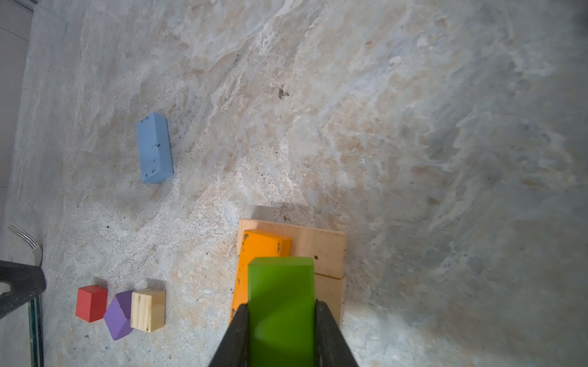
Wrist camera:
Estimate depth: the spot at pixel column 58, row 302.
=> Approx. 29cm.
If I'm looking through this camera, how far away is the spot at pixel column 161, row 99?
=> Approx. 23cm.
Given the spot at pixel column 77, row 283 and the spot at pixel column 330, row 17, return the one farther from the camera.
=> The spot at pixel column 77, row 283.
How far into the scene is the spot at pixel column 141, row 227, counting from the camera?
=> Approx. 22cm.
